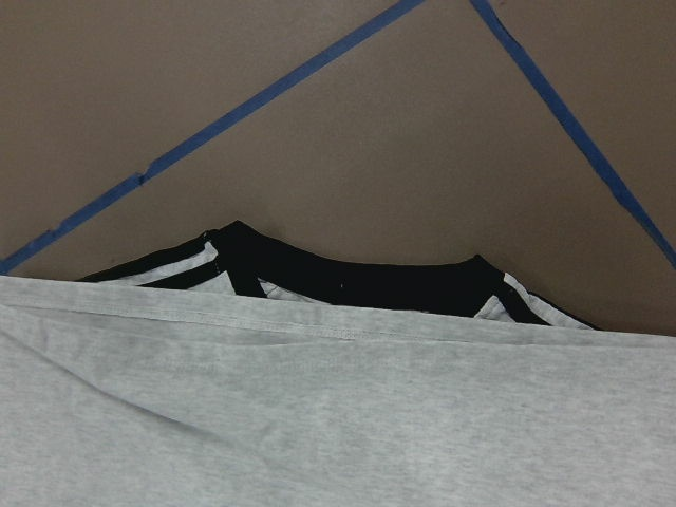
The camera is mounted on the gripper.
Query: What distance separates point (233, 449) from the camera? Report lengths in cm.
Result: 31.2cm
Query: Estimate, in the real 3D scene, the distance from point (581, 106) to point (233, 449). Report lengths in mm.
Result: 316mm
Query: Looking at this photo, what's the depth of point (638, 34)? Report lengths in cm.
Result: 32.1cm
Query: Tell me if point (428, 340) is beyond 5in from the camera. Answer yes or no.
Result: yes
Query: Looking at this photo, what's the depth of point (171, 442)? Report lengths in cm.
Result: 31.9cm
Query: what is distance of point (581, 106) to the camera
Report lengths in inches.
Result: 12.6in
